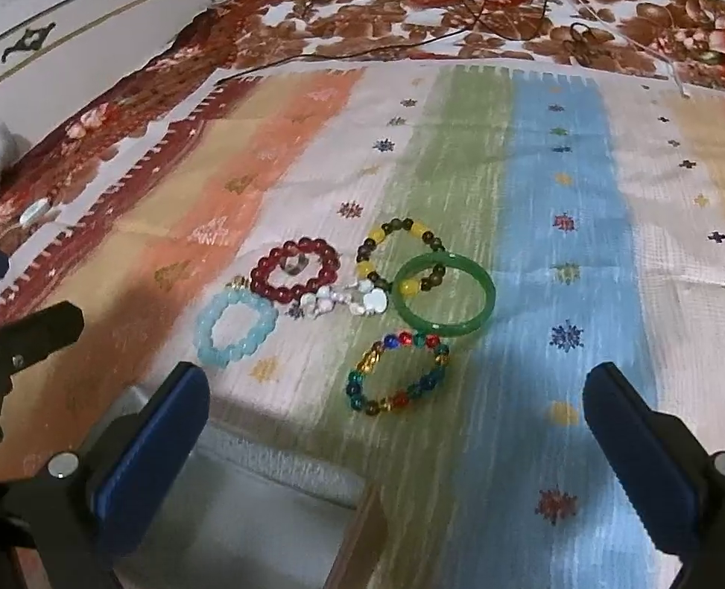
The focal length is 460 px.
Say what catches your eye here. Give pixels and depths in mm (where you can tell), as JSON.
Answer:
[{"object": "multicoloured glass-bead bracelet", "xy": [397, 371]}, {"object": "shallow rectangular metal tin", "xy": [260, 556], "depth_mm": 215}, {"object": "woven cloth", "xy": [698, 279], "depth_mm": 283}, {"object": "smooth glossy green bangle", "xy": [445, 298]}]

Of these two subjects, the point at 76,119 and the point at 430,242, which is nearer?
the point at 430,242

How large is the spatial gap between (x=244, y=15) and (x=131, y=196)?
26.20 inches

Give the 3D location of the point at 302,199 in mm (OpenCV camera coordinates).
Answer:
(-59, -90, 433)

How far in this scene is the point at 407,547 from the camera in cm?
21.1

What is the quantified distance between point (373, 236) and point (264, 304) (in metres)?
0.107

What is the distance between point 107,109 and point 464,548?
0.864m

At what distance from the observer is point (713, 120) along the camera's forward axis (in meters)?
0.435

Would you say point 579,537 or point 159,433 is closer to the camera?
point 159,433

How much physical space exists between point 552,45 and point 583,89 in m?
0.193

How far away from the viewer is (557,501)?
204 millimetres

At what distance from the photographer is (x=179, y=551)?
217mm

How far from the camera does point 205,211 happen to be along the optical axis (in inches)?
17.56

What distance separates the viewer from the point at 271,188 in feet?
1.495

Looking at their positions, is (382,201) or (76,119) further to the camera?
(76,119)

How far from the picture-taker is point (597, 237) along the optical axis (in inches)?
13.21

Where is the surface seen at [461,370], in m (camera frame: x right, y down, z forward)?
(0.061, 0.049, 0.281)

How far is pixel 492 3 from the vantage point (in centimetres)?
76.2
